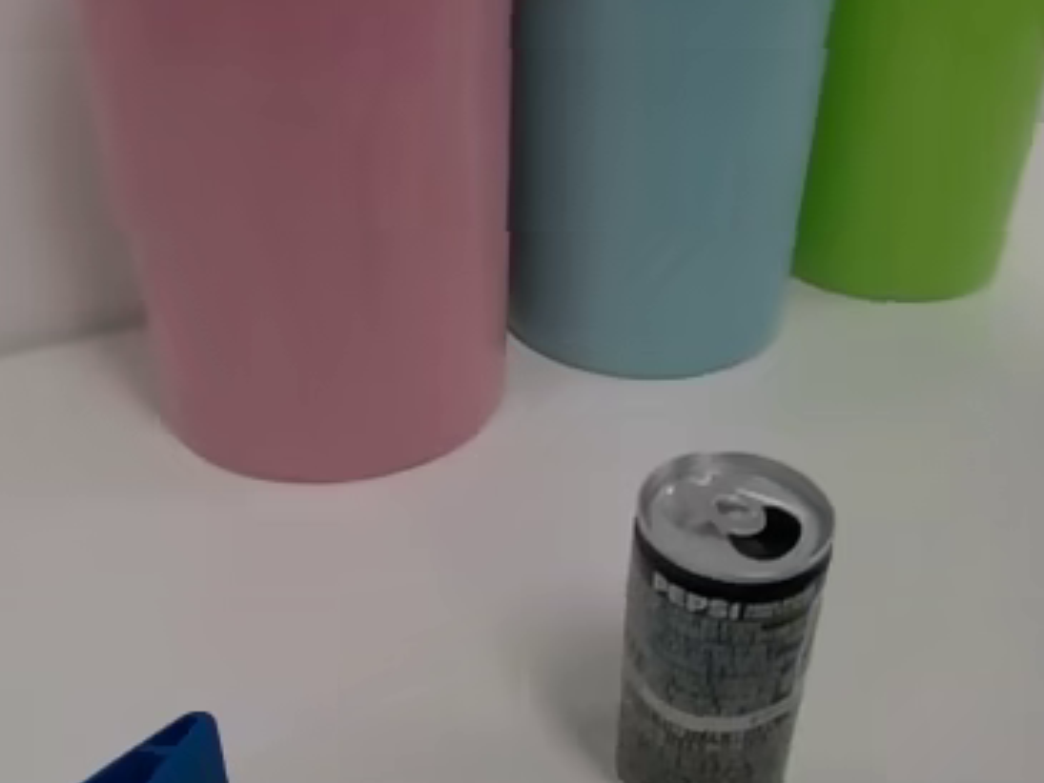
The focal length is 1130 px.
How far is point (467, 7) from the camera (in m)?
0.39
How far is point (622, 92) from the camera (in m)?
0.46
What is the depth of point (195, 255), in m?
0.40
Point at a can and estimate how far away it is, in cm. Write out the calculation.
Position in the image: (727, 644)
Endpoints: (624, 626), (808, 657)
Size in pixels = √((808 - 624)² + (657 - 626)²) = 187 px
Real size ≈ 5.0 cm
Depth = focal length × real size / size in pixels = 1130 × 5.0 / 187 = 30.2 cm
